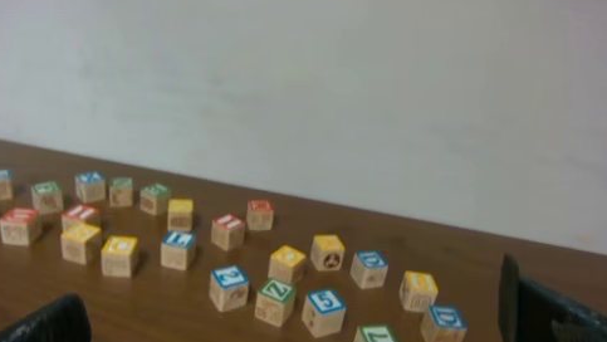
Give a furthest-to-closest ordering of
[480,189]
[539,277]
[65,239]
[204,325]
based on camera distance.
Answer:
[480,189]
[539,277]
[65,239]
[204,325]

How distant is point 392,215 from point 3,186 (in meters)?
0.553

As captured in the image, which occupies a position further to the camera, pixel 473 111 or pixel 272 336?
pixel 473 111

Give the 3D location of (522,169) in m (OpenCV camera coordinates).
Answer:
(0.318, -0.003, 0.608)

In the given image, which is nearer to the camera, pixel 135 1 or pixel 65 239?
pixel 65 239

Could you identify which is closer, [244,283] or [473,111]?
[244,283]

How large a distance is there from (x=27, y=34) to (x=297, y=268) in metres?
0.556

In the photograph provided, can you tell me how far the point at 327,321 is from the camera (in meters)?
0.388

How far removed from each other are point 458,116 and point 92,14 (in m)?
0.557

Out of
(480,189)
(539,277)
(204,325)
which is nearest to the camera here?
(204,325)

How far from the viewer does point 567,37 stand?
53.9 cm

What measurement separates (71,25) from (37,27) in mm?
59

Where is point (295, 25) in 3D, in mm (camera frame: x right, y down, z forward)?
(-11, -202, 569)

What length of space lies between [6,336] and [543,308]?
0.334ft

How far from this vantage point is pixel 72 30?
1.977ft

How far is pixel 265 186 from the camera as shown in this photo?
66.3 centimetres

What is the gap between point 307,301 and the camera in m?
0.398

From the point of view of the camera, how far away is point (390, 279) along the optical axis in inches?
19.53

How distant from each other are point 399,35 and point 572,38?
0.219 meters

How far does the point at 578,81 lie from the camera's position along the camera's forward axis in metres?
0.557

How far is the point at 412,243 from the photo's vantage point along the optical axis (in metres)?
0.583

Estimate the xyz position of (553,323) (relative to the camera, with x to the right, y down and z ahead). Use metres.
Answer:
(0.048, 0.029, 0.079)

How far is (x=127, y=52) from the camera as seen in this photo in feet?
1.987
